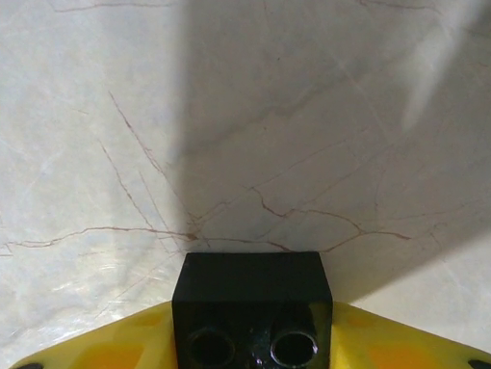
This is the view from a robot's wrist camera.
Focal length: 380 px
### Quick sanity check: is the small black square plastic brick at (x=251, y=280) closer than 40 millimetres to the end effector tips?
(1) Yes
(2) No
1

